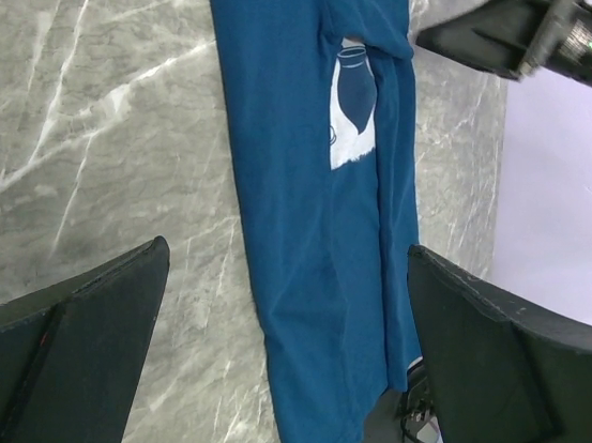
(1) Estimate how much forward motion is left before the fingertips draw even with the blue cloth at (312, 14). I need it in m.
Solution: 0.201 m
